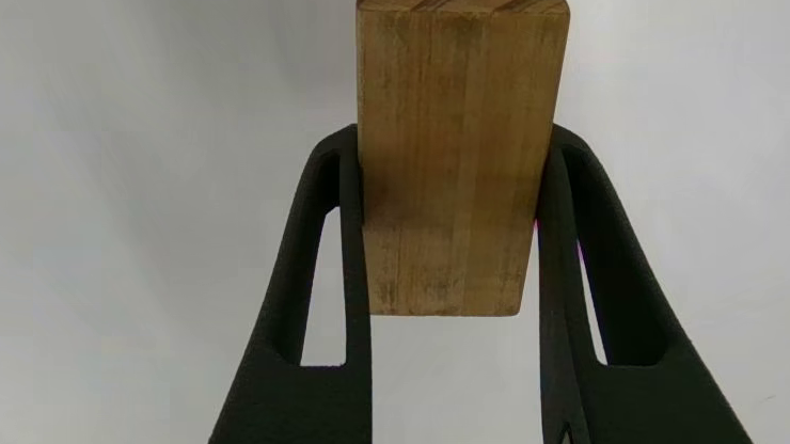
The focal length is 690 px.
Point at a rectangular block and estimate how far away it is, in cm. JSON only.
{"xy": [457, 33], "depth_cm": 10.6}
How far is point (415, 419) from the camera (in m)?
0.277
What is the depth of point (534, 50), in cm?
10.7
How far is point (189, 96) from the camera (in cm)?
20.5
